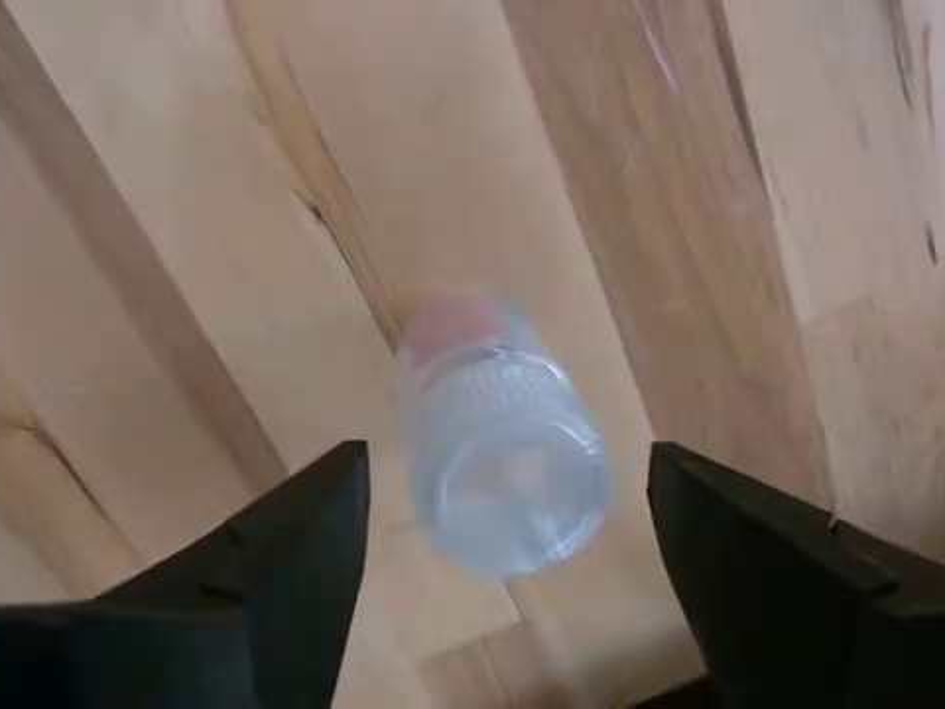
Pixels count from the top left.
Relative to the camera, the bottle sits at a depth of 9.3 centimeters.
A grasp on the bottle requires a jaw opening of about 2.8 centimeters.
